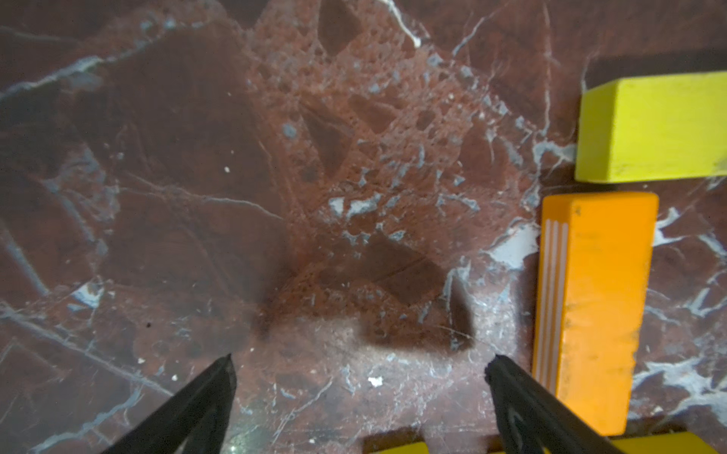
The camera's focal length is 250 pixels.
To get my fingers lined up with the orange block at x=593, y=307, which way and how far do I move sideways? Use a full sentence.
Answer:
The lateral offset of the orange block at x=593, y=307 from the gripper fingertips is 0.080 meters to the right.
